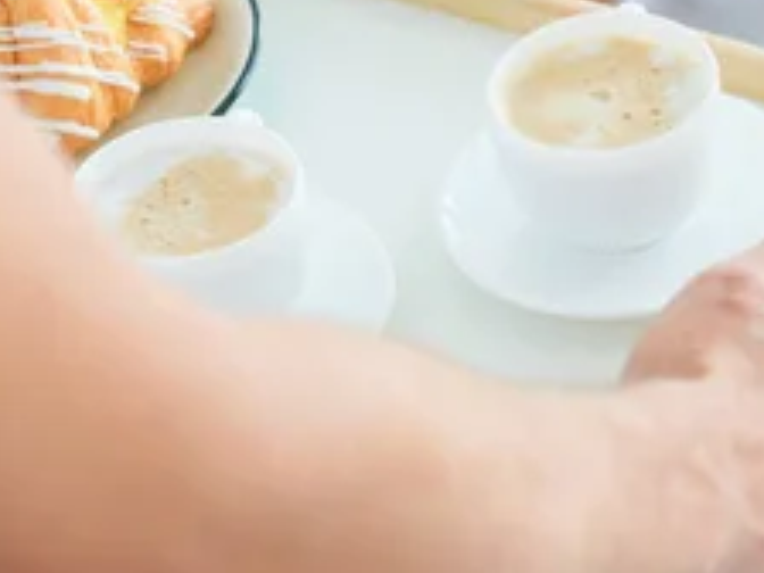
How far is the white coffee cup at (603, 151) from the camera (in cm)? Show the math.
Edges: (603, 7), (603, 252)
True span ≈ 10.1 cm
Span in pixels = 252 − 7 = 245 px
Focal length ≈ 2080 px
Depth = focal length × true span / span in pixels = 2080 × 10.1 / 245 = 85.7 cm
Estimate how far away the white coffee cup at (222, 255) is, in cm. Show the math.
Edges: (76, 183), (304, 183)
True span ≈ 9.5 cm
Span in pixels = 304 − 76 = 228 px
Depth = focal length × true span / span in pixels = 2080 × 9.5 / 228 = 86.7 cm
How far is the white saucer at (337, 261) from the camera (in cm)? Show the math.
Edges: (340, 202), (321, 321)
True span ≈ 5.1 cm
Span in pixels = √((340 − 321)² + (321 − 202)²) = 121 px
Depth = focal length × true span / span in pixels = 2080 × 5.1 / 121 = 87.7 cm
